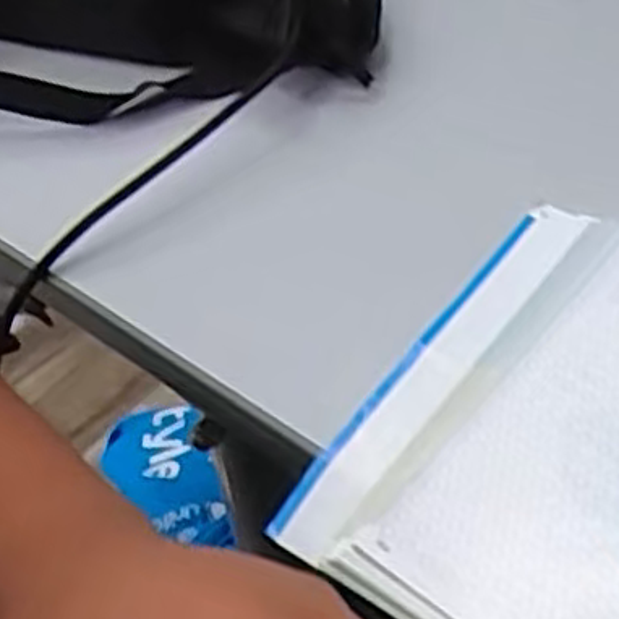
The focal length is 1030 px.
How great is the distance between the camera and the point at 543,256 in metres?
0.42

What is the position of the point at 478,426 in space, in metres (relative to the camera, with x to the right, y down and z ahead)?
(0.060, 0.042, 0.366)

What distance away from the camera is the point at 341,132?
489 millimetres

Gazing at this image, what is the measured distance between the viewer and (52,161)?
1.663 ft

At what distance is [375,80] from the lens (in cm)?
49.9

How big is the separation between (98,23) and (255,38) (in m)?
0.10

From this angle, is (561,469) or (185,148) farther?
(185,148)

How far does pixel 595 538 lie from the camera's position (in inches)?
13.09

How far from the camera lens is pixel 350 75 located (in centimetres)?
50.3

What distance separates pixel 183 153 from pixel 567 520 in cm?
25.4

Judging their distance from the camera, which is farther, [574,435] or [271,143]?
[271,143]

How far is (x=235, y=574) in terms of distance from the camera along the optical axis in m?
0.24

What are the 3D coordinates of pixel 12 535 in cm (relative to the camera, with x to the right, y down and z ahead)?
(-7.9, 6.0, 28.4)

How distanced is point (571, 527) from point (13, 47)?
15.76 inches

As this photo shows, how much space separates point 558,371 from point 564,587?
85 millimetres

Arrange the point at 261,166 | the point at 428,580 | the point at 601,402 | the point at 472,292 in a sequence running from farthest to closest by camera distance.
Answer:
the point at 261,166
the point at 472,292
the point at 601,402
the point at 428,580

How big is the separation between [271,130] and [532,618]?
0.873 ft

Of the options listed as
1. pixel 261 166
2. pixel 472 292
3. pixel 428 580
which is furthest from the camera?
pixel 261 166

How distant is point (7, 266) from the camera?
0.46 metres

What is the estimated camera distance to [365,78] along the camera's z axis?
0.50m

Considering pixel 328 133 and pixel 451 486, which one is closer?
pixel 451 486

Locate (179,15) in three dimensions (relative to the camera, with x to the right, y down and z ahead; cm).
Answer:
(-6.5, -14.6, 51.3)

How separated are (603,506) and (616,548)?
15mm
